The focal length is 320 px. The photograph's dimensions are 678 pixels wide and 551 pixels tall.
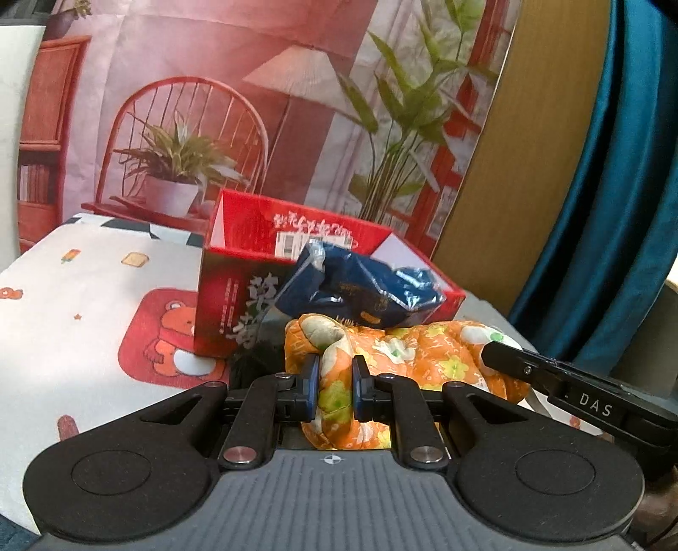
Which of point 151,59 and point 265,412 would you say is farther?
point 151,59

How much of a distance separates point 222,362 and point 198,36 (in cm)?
68.2

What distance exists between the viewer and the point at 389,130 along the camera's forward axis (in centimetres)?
69.5

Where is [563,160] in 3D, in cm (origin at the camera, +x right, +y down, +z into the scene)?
(62.9, -34.2, 65.1)

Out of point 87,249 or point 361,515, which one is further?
point 87,249

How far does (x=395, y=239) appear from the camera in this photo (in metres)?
0.537

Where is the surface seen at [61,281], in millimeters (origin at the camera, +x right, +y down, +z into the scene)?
(-374, -6, 316)

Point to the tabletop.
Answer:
[98, 297]

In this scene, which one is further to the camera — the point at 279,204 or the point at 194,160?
the point at 194,160

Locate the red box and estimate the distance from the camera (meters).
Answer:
(237, 297), 0.292 meters

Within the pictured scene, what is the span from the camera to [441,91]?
0.658 metres

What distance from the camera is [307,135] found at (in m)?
0.670

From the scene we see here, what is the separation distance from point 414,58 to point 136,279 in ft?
2.471

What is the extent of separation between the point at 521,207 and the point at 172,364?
2.860ft

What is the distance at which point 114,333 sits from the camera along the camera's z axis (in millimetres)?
291

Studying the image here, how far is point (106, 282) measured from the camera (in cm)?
35.7

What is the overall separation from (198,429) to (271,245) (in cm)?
45.6

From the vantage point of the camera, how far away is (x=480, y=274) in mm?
848

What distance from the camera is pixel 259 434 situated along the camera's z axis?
0.067 metres

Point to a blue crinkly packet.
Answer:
[360,288]
